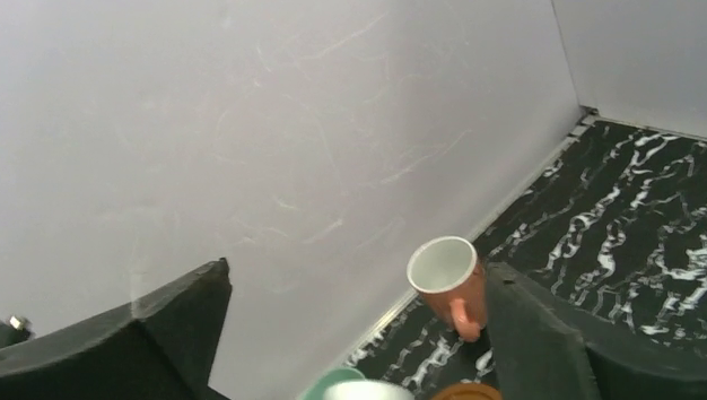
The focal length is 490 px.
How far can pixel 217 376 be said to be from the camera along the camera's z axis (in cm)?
62.4

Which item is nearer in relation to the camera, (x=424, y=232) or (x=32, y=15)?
(x=32, y=15)

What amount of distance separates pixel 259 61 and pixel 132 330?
1.547 ft

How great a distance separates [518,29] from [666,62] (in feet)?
0.659

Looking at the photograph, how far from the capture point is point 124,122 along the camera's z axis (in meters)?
0.485

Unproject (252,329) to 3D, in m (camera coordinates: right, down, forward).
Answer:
(-0.128, 0.165, 0.628)

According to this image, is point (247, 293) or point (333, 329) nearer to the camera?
point (247, 293)

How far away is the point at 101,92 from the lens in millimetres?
468

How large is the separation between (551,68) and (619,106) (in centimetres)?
12.0

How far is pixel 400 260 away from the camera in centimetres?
71.7

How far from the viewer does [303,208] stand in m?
0.610

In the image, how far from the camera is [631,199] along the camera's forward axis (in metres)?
0.614

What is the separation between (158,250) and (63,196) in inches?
4.16

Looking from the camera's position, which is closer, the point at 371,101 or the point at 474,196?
the point at 371,101

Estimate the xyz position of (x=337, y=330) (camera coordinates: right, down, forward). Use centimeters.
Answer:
(-2.2, 18.7, 69.7)

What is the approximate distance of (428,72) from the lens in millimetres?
641

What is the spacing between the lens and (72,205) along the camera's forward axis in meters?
0.484
